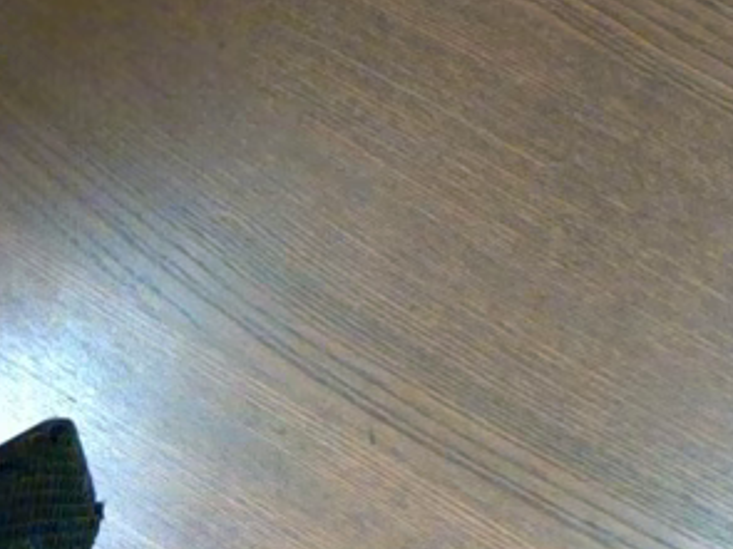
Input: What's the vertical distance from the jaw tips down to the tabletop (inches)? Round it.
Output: 8
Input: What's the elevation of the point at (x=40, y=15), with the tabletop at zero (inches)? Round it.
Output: 0
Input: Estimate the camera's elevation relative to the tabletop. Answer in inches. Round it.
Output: 11
